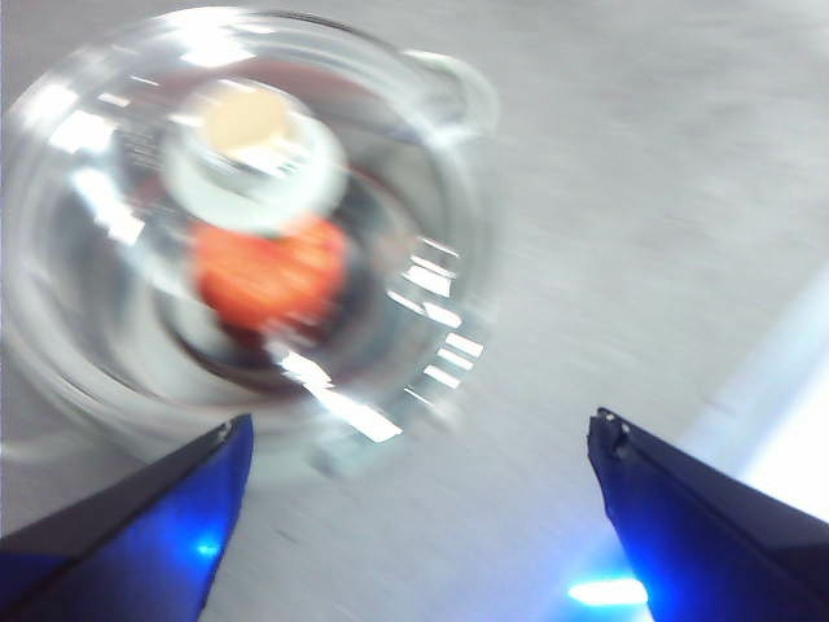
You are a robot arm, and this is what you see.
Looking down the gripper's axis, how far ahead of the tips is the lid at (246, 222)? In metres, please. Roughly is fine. 0.14 m.
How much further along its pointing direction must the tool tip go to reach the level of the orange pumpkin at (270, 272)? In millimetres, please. 187 mm.
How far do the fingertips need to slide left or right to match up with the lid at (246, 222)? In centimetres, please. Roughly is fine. Left 8 cm.
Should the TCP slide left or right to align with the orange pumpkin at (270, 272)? Left.
